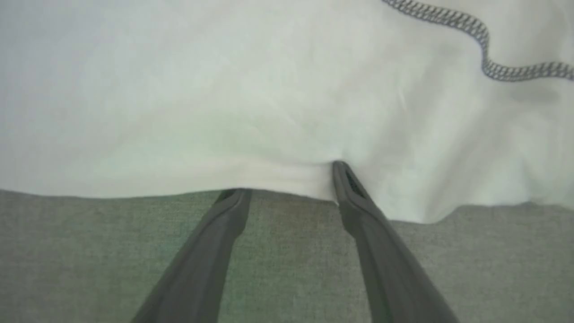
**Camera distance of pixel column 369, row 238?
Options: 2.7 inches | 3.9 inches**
2.7 inches

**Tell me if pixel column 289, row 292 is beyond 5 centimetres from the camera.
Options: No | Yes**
Yes

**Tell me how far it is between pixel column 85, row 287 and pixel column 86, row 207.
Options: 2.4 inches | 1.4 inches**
1.4 inches

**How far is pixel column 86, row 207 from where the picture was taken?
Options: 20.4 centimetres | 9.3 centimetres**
9.3 centimetres

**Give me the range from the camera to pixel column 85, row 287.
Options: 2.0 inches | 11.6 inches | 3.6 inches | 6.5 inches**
3.6 inches

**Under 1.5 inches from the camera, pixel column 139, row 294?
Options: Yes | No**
No

